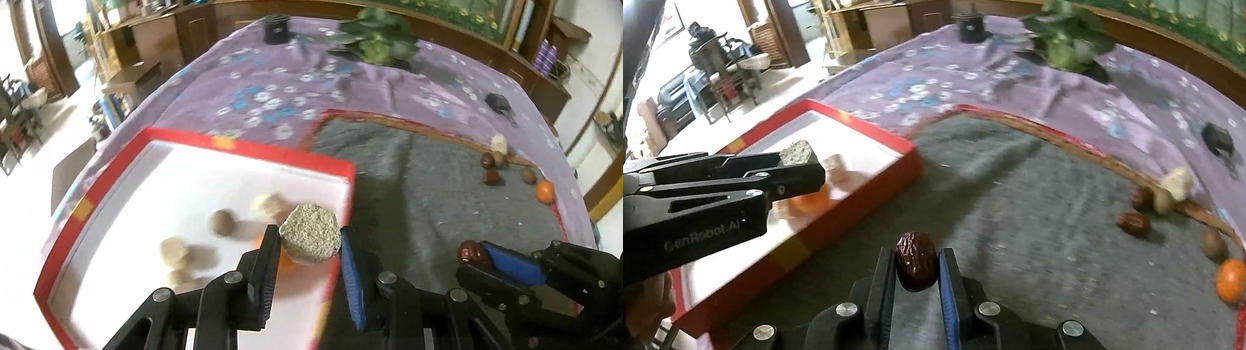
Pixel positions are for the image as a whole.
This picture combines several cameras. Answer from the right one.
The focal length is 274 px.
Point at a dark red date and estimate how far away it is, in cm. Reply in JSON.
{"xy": [916, 260], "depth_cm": 11.2}
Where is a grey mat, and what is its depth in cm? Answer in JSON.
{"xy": [1042, 209], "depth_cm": 20.0}
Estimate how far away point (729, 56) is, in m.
2.362
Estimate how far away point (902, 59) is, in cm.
49.9
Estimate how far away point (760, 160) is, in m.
0.161
